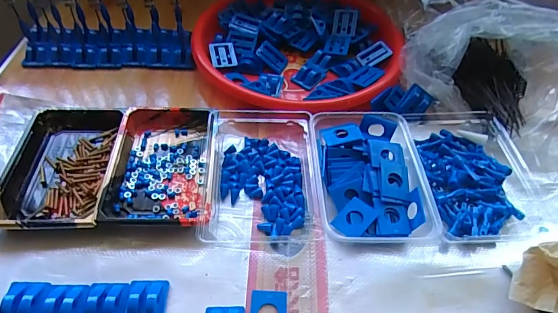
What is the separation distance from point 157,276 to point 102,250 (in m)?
0.064

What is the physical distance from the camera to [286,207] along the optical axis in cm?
40.4

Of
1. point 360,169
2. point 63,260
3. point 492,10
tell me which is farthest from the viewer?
point 492,10

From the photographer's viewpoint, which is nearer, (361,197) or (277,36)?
(361,197)

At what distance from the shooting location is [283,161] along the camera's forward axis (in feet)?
1.462

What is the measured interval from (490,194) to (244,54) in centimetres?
37.0

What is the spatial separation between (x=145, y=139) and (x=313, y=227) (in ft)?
0.750

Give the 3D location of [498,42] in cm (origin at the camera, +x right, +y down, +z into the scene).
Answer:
(33.2, -17.2, 58.3)

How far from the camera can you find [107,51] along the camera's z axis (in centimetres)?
56.0

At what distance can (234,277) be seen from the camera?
14.18 inches

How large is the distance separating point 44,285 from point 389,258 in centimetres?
32.0

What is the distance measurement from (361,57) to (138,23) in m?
0.344

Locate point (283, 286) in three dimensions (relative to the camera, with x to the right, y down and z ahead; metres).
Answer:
(0.004, 0.120, 0.355)

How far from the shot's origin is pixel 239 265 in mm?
369

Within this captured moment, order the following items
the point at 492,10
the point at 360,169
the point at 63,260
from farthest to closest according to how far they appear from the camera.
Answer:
the point at 492,10
the point at 360,169
the point at 63,260

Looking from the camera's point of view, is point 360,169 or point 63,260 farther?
point 360,169

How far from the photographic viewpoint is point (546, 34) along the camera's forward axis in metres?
0.467

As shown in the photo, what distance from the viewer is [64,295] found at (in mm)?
331

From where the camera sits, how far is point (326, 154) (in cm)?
43.2

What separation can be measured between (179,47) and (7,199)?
301mm

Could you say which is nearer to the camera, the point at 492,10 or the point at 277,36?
the point at 492,10

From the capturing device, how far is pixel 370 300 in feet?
1.155

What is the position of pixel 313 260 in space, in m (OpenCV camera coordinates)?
(0.034, 0.100, 0.373)
